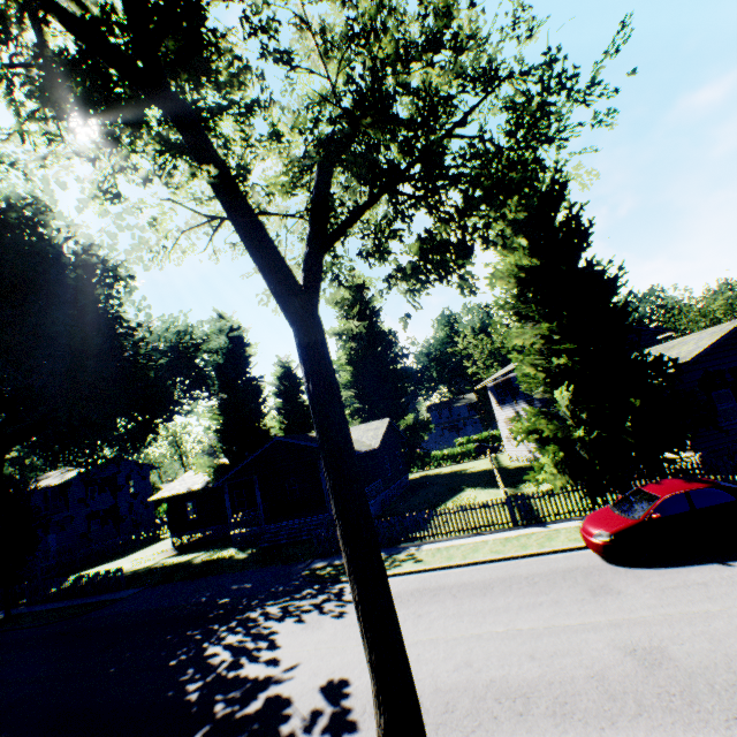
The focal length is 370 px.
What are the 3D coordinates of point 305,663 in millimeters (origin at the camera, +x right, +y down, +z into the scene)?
(-1537, 7233, 9023)

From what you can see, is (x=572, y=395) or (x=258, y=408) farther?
(x=258, y=408)

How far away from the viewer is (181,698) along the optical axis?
8789mm

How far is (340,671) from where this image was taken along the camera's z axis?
8367 millimetres

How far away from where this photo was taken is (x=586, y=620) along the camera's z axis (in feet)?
26.7

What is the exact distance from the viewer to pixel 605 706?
582 cm

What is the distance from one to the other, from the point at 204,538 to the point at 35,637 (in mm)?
17820

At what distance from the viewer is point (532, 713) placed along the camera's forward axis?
19.7ft

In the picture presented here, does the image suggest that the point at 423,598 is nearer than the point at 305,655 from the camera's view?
No

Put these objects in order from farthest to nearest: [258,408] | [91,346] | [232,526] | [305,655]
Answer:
[258,408]
[232,526]
[91,346]
[305,655]

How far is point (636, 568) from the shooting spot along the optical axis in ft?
32.6

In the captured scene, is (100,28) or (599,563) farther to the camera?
(599,563)

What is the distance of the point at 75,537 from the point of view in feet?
123

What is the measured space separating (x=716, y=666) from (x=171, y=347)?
3302 cm

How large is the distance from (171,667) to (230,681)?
2.75 metres

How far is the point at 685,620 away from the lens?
7.39 meters

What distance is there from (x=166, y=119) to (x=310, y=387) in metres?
6.67

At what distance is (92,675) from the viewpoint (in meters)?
11.1

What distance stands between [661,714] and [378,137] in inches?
356

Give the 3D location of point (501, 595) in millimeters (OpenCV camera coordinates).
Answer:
(3654, 6249, 10125)

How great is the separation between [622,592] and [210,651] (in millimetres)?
11359

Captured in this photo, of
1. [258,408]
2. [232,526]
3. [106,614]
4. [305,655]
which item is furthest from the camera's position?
[258,408]

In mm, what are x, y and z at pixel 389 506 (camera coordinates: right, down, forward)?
(1610, 10398, 27844)
